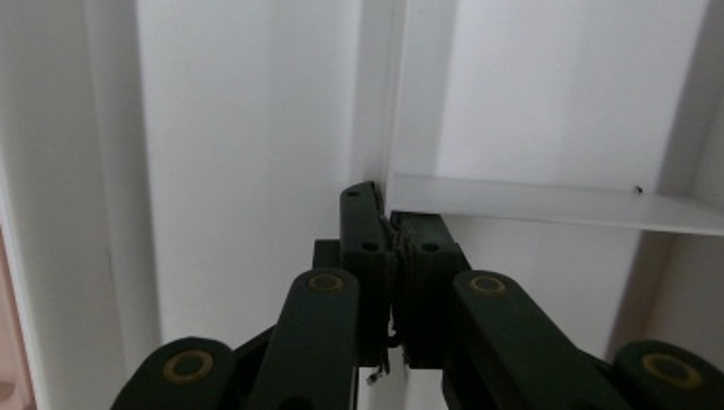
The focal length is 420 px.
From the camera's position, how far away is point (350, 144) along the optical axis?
127 millimetres

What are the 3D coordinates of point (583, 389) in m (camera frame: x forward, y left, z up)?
(0.052, -0.027, -0.022)

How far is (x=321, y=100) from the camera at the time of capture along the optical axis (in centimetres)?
12.5

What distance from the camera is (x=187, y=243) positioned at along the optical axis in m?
0.15

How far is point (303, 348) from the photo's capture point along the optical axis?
0.191 ft

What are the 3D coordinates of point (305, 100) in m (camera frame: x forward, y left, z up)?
(0.126, 0.017, 0.032)

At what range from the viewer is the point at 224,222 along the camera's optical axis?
0.488 feet

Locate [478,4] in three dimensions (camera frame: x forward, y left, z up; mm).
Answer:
(109, -30, 52)

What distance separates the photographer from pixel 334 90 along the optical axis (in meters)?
0.12

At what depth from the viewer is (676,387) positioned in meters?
0.05

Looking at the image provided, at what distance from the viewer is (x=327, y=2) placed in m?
0.12

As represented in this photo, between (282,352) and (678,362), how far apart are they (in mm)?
53

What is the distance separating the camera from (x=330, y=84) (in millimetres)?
123
